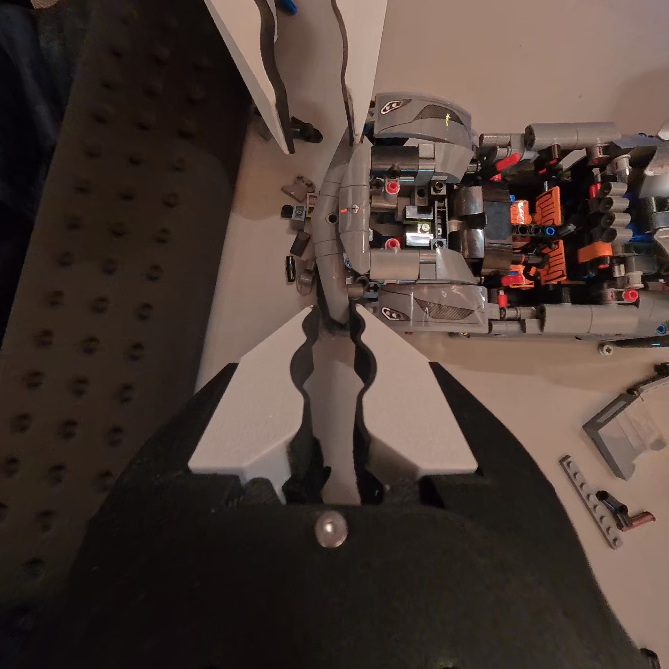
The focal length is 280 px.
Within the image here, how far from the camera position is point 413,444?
0.224ft

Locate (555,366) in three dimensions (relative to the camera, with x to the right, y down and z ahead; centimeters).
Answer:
(15.3, 2.2, 19.4)

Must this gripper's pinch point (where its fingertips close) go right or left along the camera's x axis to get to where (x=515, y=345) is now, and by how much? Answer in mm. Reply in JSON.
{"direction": "right", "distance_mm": 124}

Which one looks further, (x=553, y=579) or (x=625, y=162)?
(x=625, y=162)

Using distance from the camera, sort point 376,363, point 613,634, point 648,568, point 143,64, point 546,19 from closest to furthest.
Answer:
point 613,634
point 376,363
point 143,64
point 648,568
point 546,19

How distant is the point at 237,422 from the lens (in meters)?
0.073

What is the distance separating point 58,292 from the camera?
148 millimetres

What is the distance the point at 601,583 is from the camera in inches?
7.16

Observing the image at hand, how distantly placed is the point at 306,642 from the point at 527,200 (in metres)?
0.236

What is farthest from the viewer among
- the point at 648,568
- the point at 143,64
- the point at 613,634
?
the point at 648,568

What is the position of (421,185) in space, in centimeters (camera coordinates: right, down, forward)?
(4.8, -8.2, 15.4)

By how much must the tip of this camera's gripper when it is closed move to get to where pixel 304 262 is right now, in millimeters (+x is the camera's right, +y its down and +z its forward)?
(-20, -32, 32)

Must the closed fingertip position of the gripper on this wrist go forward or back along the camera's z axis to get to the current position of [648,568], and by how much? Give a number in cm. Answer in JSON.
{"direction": "forward", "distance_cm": 3.3}

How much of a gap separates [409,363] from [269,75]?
0.143 meters

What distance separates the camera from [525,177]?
179 mm

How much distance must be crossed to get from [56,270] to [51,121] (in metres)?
0.175

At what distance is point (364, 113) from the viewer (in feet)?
0.446

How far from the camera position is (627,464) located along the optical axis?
184 mm

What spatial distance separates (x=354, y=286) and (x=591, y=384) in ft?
0.606

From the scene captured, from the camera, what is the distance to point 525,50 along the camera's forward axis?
216 millimetres

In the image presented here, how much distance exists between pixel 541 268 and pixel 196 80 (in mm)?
236

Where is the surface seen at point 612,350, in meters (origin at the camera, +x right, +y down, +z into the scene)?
(0.193, 0.011, 0.195)

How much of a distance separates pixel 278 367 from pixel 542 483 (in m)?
0.074

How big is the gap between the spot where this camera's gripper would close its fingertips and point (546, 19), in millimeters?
294

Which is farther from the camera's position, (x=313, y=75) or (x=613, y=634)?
(x=313, y=75)

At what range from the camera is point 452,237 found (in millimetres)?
155

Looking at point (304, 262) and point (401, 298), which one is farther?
point (304, 262)
